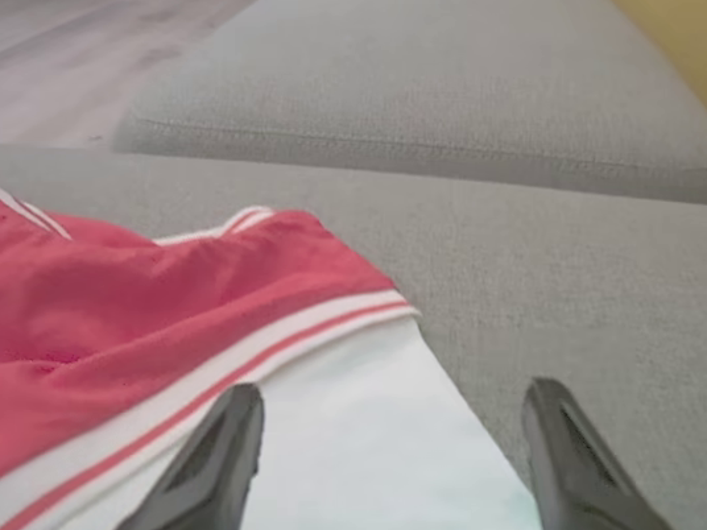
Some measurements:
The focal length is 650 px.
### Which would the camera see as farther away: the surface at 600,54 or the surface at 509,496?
The surface at 600,54.

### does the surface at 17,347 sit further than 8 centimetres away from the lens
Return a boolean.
True

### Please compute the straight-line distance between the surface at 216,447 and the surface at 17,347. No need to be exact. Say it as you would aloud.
Thirteen centimetres.

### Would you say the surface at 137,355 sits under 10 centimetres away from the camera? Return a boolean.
False

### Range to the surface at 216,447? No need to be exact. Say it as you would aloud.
Nine centimetres.

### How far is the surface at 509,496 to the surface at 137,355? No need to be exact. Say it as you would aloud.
Eleven centimetres.

